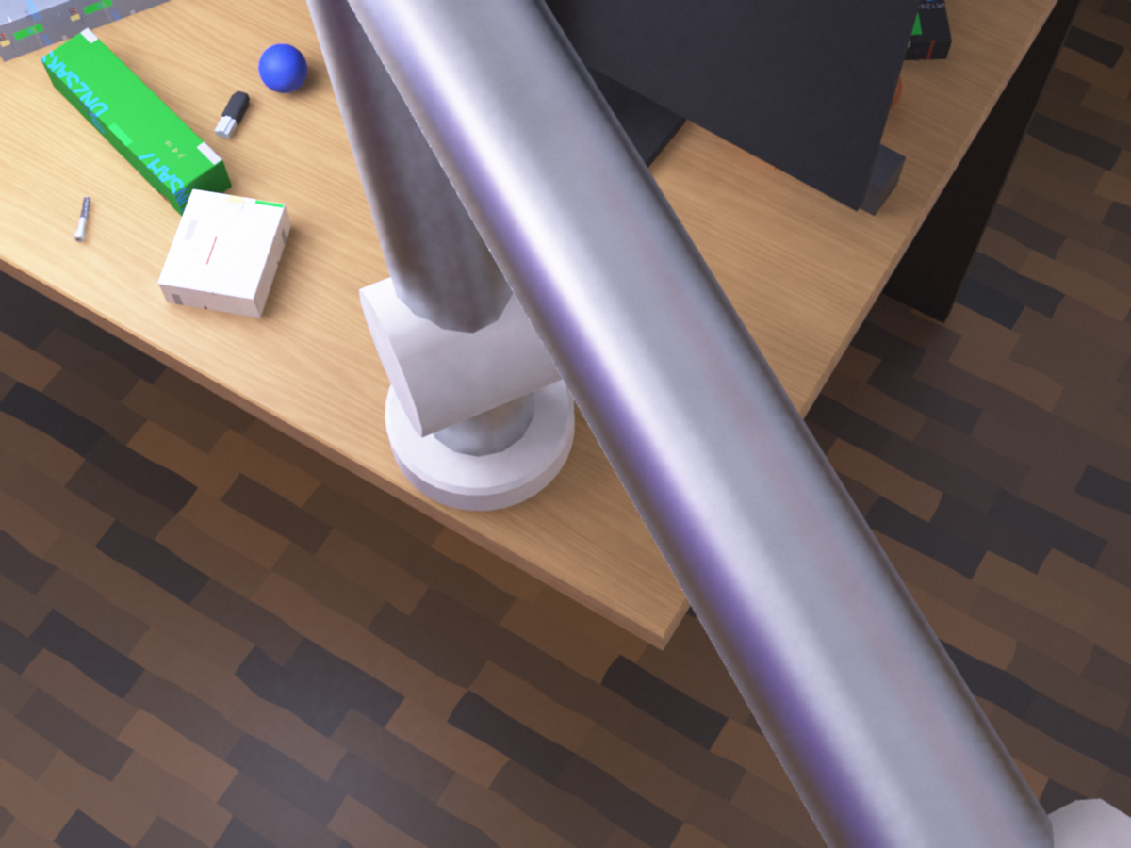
Using depth, how far is the box @ <225, 253> from the bolt @ <83, 220> (feet)? Answer in a sentence.
It's about 0.4 feet.
depth check: the spot at <195, 714> vs the box @ <225, 253>, which is farther
Tell me briefly.
Farther: the spot at <195, 714>
Say how far the plug @ <233, 114> is from the ball @ <283, 68>. Measure in feet. Tell me briefly.
Roughly 0.2 feet.
Now determine: the bolt @ <83, 220> or the spot at <1010, 458>, which is farther from the camera? Answer in a sentence.
That's the spot at <1010, 458>.
Order the spot at <566, 611> and the spot at <840, 241> by distance to the camera: which is closest? Tell me briefly.
Closer: the spot at <840, 241>
Based on this photo, what's the distance between the spot at <799, 101> and the spot at <840, 241> (feet)? Tell me briefly.
About 0.6 feet.
